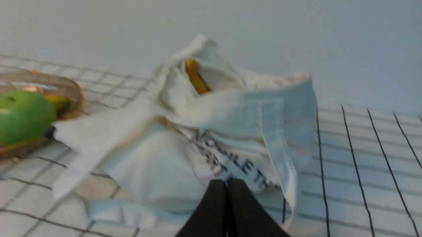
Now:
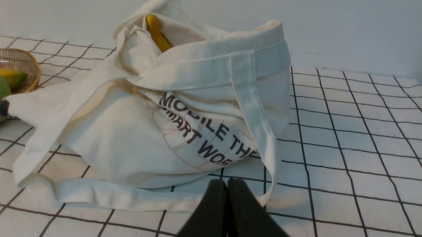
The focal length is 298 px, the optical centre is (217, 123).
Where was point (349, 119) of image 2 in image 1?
[371, 156]
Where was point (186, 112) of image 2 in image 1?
[215, 147]
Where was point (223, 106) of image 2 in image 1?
[250, 145]
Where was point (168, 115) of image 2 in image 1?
[199, 149]
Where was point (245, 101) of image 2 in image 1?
[271, 141]
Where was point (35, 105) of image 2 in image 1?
[80, 133]
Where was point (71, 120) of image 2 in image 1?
[113, 150]
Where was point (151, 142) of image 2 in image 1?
[182, 175]
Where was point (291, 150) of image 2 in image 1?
[312, 184]
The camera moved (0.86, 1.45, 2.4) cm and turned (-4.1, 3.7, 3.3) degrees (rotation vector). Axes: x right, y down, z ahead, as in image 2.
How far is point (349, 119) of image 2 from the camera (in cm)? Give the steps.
In image 1: (371, 156)
Lens distortion: small
Without the rotation = (371, 156) rotated by (4.1, -3.7, -3.3) degrees = (348, 126)
Disparity in y = 126 - 119 = 7 px, too small to triangulate
Depth ≈ 43.7 cm
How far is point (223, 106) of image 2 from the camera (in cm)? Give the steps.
In image 1: (250, 145)
Lens distortion: small
Without the rotation = (250, 145) rotated by (4.1, -3.7, -3.3) degrees = (231, 122)
Disparity in y = 122 - 106 = 16 px
Pixels from centre = 122 - 123 = -1 px
Depth = (focal length · move down - pixels from centre · move ahead) / disparity = (298 · 1.45 - (-1) · 2.4) / 16 = (432.1 - (-2.4)) / 16 = 434.5 / 16 = 27.2 cm
